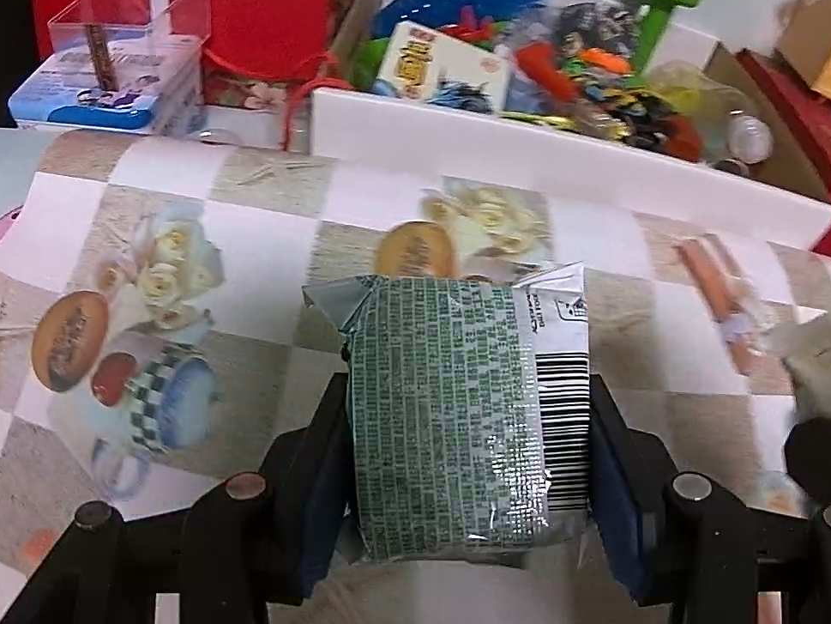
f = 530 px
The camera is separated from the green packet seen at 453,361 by 10.3 cm.
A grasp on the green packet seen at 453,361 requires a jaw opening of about 4.7 cm.
